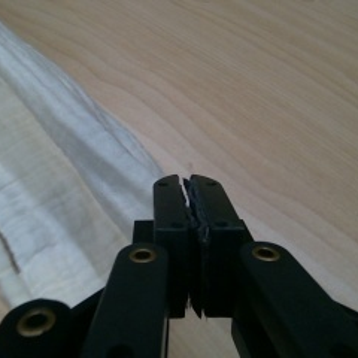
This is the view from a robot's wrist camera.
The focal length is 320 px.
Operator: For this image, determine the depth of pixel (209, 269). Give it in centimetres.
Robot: 7.6 centimetres
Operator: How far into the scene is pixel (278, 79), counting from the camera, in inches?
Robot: 8.9 inches
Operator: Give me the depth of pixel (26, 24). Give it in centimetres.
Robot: 25.2 centimetres
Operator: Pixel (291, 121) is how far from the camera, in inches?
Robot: 8.1 inches
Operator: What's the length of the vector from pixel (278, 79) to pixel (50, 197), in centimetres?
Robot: 16.7 centimetres
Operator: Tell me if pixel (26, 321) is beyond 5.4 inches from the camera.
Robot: no
